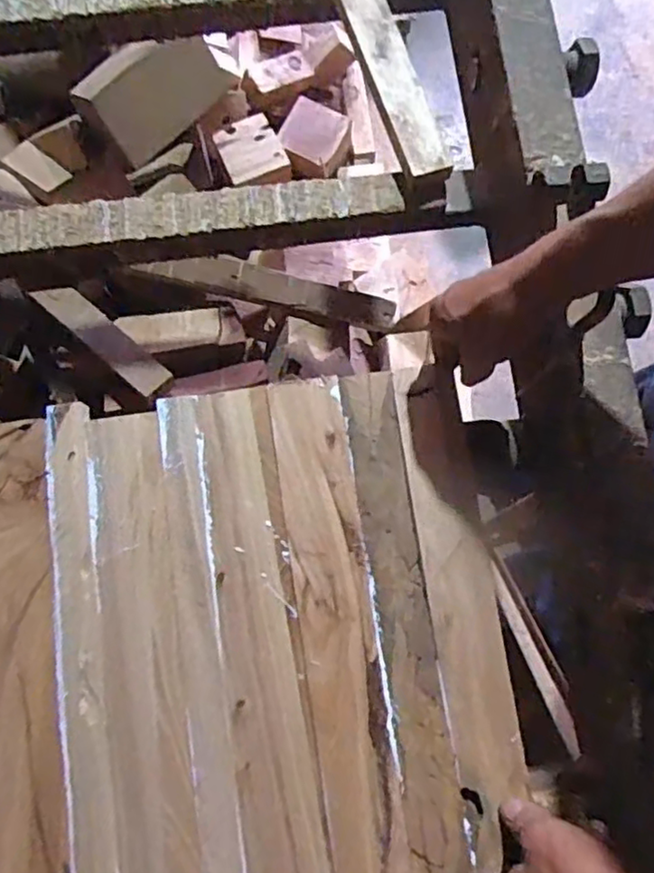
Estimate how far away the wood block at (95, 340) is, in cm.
95.6
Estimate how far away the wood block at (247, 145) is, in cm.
119.0
